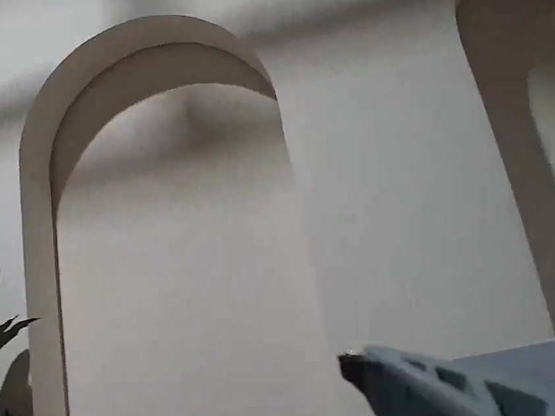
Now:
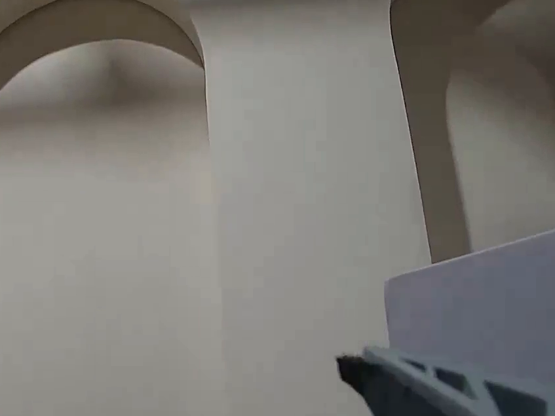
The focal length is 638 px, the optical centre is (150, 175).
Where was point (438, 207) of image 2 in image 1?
[537, 207]
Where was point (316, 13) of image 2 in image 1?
[382, 31]
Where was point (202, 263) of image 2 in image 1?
[304, 295]
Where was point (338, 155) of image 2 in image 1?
[425, 171]
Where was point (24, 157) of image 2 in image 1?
[116, 211]
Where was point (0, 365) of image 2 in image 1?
out of view
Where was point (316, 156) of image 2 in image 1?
[402, 175]
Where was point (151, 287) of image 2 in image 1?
[256, 324]
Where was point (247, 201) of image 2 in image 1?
[339, 229]
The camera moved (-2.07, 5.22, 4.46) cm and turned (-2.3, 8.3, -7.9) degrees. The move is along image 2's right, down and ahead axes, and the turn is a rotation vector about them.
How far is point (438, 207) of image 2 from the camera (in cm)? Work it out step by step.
Same point in image 1: (537, 207)
Lens distortion: too large to triangulate
Estimated depth ≈ 166.3 cm
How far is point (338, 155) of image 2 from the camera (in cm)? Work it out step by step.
Same point in image 1: (425, 171)
Lens distortion: small
Corrected for the turn = (425, 171) rotated by (2.3, -8.3, 7.9) degrees = (321, 176)
Shift in y = 176 - 155 = 21 px
Pixels from centre = 176 - 175 = 1 px
Depth = (focal length * move down - pixels from centre * move ahead) / shift = (638 * 5.22 - 1 * 4.46) / 21 = (3330.36 - 4.46) / 21 = 3325.9 / 21 = 158.4 cm
